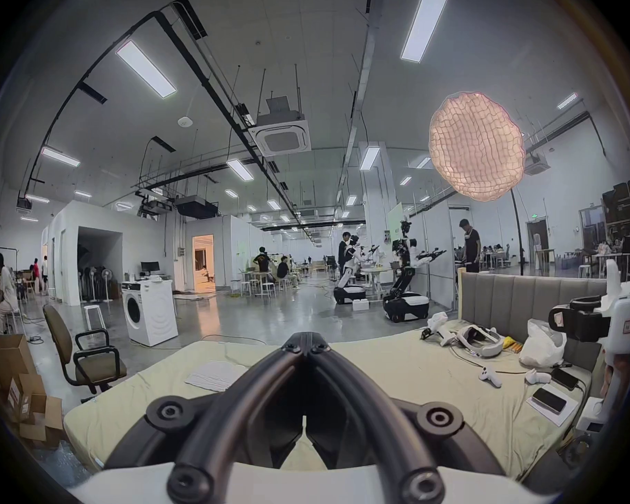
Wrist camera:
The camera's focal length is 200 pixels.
Operator: Camera distance of the surface at (x=440, y=304) in m? Just the number.
Robot: 2.98
Operator: Camera distance of the surface at (x=152, y=312) in m? Just the number.
Robot: 1.85
Operator: Please report the distance between the lens and the surface at (x=324, y=312). In m, please. Just the number.
Robot: 3.76
Operator: What depth does the camera see the surface at (x=183, y=218) at in m? Just the number.
Robot: 6.89
Operator: Looking at this photo, what's the depth of the surface at (x=401, y=252) in m? Just the number.
Robot: 2.87
Operator: What's the distance from my viewpoint to the surface at (x=298, y=167) in m? Just the number.
Robot: 7.71
Operator: Report the depth value at the surface at (x=267, y=141). In m, please. Just the number.
Robot: 3.21
Operator: How far is the surface at (x=401, y=252) away from the surface at (x=440, y=304) in m? Just the number.
Robot: 1.30
